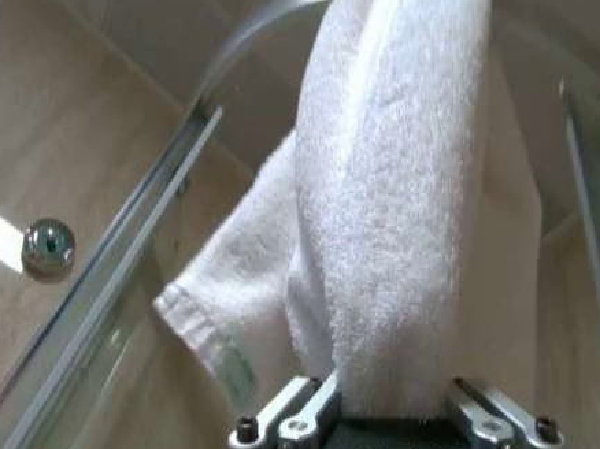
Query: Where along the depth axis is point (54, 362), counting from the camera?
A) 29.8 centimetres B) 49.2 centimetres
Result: B
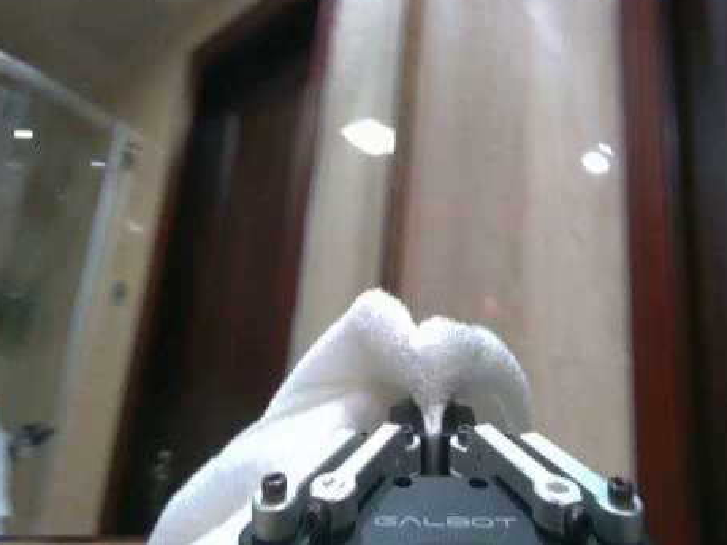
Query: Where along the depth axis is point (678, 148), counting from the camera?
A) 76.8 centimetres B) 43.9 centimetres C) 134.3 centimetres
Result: A
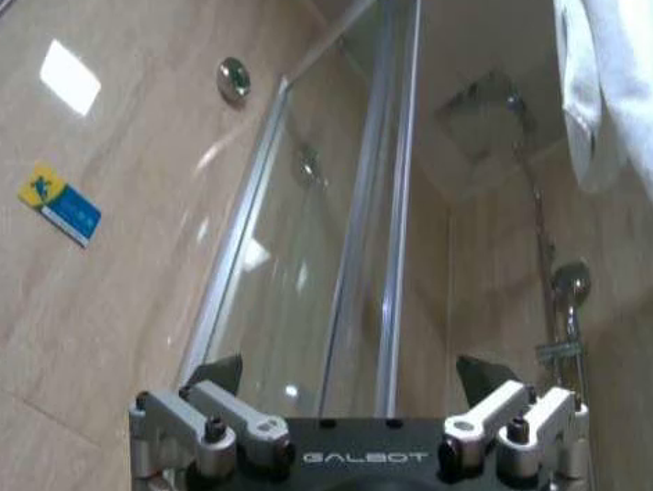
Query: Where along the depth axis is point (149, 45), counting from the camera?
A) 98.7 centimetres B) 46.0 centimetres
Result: A
